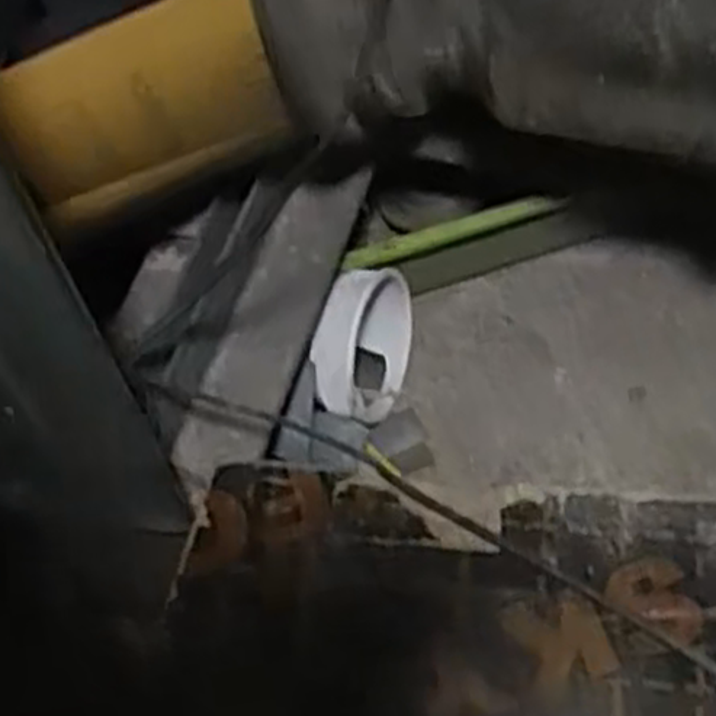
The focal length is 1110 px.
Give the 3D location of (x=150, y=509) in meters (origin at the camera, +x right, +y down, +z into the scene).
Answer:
(-0.089, 0.066, 0.492)

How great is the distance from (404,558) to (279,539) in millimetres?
54

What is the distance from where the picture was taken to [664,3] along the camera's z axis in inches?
15.71

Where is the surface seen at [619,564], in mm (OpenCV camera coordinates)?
(106, 84, 439)

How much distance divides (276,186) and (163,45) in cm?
15.7

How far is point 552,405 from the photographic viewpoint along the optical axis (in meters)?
0.685

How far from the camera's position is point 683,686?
0.408 meters

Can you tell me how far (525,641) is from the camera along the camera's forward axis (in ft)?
1.399

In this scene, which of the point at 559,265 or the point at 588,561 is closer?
the point at 588,561

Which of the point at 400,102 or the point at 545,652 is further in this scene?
the point at 400,102

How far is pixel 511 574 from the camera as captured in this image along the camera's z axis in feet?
1.456

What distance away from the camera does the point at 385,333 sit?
0.693 metres

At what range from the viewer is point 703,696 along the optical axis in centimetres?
40.5

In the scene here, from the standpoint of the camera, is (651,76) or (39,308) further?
(651,76)

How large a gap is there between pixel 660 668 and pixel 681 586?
0.117 feet

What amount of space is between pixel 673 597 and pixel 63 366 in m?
0.247

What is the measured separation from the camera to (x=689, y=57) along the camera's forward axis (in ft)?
1.397

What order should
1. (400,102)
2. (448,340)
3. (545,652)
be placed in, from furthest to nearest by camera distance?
(448,340)
(400,102)
(545,652)

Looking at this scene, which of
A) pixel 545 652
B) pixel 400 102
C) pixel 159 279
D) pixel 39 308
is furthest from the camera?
pixel 159 279

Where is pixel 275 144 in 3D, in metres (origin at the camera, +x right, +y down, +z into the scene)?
(-0.039, -0.105, 0.556)

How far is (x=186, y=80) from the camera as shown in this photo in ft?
1.544

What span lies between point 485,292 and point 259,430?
23.9 centimetres

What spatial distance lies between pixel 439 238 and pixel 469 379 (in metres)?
0.093
